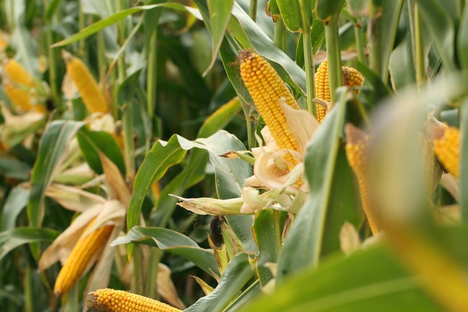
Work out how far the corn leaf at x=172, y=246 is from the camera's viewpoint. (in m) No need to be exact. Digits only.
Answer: 1.7
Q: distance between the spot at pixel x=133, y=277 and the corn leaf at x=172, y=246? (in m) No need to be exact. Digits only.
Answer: 0.3
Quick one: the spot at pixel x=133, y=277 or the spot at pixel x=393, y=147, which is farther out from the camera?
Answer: spot at pixel x=133, y=277
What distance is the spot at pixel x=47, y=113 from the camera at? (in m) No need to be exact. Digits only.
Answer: 2.6
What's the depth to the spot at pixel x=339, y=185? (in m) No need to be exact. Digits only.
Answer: 1.1
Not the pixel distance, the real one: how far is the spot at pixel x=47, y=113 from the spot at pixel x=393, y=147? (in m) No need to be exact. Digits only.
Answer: 1.9
